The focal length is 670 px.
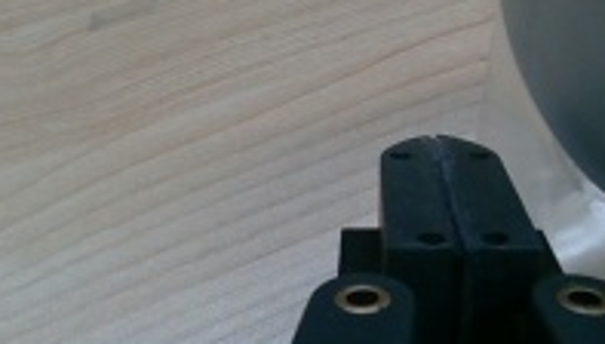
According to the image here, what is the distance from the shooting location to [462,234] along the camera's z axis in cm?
8.6

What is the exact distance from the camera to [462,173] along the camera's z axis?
4.53 inches

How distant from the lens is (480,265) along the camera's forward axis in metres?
0.08

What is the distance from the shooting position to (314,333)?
6.9cm

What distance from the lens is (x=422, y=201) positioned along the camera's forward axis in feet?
0.32

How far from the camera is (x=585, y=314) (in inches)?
2.71

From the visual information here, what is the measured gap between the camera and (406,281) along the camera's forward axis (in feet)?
0.28

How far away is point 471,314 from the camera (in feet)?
0.27
